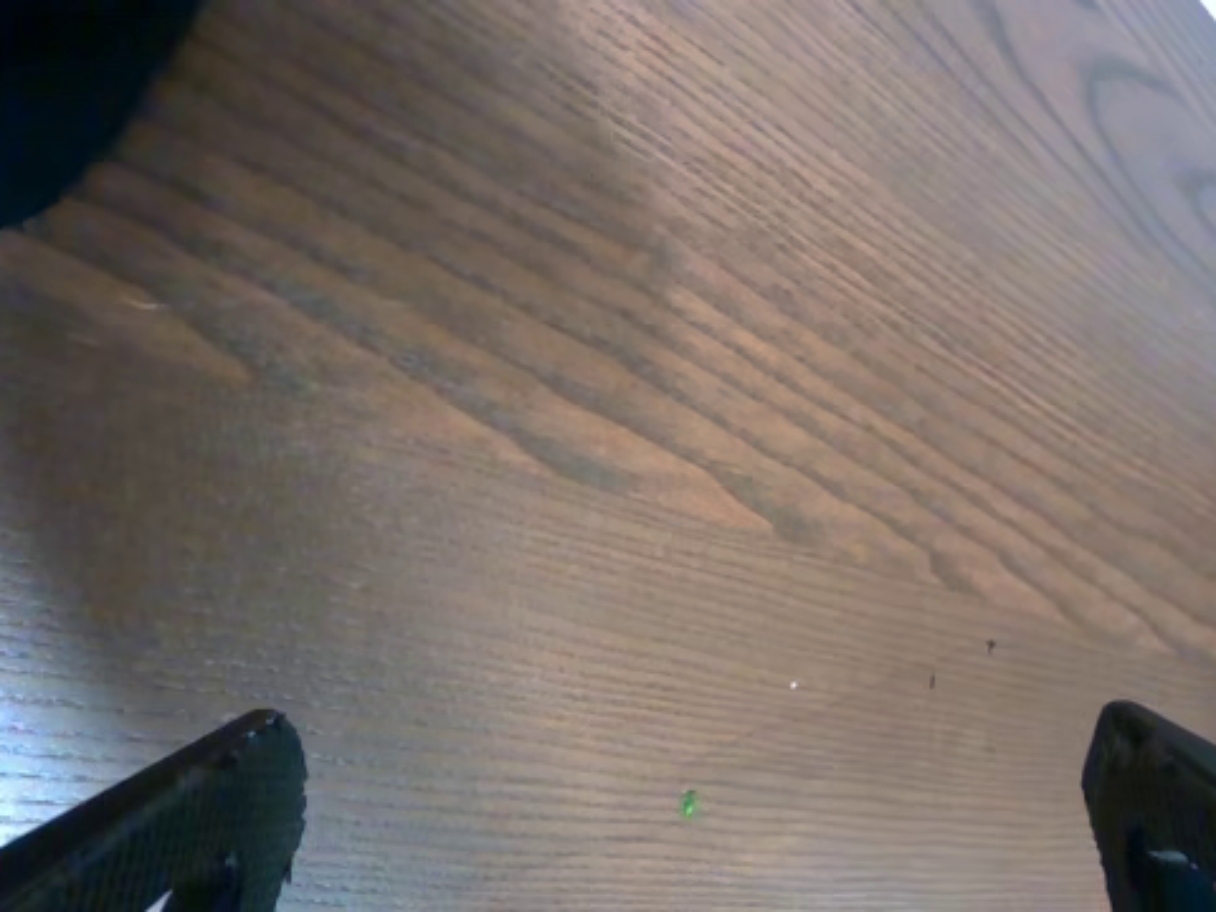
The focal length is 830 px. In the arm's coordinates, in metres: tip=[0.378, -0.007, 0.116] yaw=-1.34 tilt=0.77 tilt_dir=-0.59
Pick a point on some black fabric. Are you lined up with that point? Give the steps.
Black fabric: at (3, 79)
Spot straight below the gripper: (366, 608)
Error right in the picture ~ -0.071 m
Error up in the picture ~ 0.101 m
Picture right, in the arm's axes = (cos(yaw), sin(yaw)) = (cos(-1.34), sin(-1.34)) = (0.229, -0.973)
Picture up, in the arm's axes = (-sin(yaw), cos(yaw)) = (0.973, 0.229)
Move = error right * picture right + error up * picture up = -0.071 * (0.229, -0.973) + 0.101 * (0.973, 0.229) = (0.082, 0.092) m
New position = tip + move = (0.378, -0.007) + (0.082, 0.092) = (0.460, 0.085) m
Distance to move = sqrt(0.082**2 + 0.092**2) = 0.123 m
Lined up (within 0.02 m)? 0.123 >= 0.02, so no
